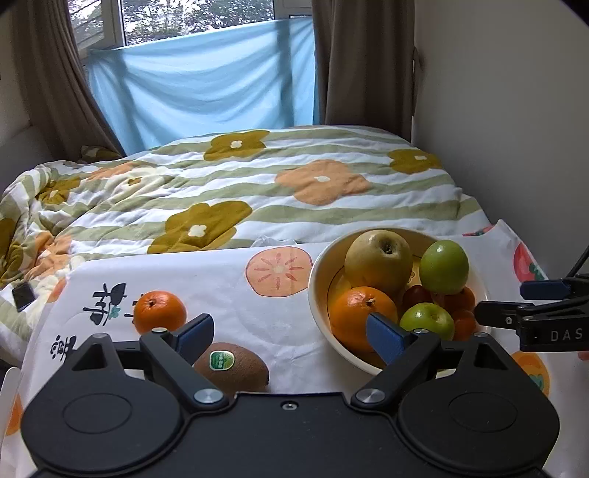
camera range to the white tablecloth at (228, 294) - 30 centimetres
the brown kiwi at (235, 367)/the cream bowl at (316, 290) farther from lens - the cream bowl
camera depth of the loose orange at (159, 312) - 24 centimetres
depth to the large orange at (359, 313) - 22 centimetres
line length the yellow-green apple at (378, 261) to the cream bowl at (316, 290) - 7 centimetres
the spot at pixel (177, 38) distance to camera - 101 centimetres
